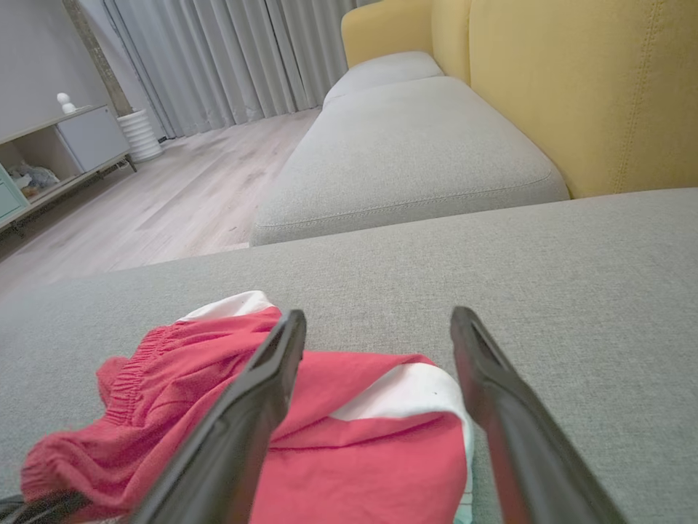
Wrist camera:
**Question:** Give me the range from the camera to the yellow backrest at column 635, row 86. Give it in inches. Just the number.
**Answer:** 17.4

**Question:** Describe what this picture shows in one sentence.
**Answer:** Two dark gripper fingers reach over a crumpled red and white garment on a grey sofa with yellow backrests, with a pale floor, grey curtains and a low cabinet in the background.

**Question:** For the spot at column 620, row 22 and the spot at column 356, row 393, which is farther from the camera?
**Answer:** spot at column 620, row 22

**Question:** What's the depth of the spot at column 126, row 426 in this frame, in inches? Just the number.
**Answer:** 8.0

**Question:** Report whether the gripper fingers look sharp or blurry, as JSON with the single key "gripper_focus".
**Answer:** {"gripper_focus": "blurry"}

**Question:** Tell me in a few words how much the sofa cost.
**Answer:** Can't tell from the photo.

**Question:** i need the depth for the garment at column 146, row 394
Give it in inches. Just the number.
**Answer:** 8.5

